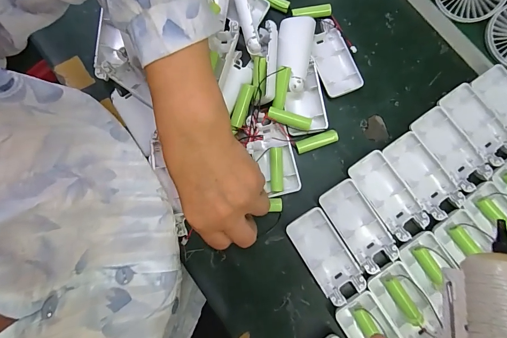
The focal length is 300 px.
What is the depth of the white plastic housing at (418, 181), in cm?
33.8
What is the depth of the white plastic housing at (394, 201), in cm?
33.4
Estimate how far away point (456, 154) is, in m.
0.340
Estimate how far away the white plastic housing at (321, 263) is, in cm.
32.5
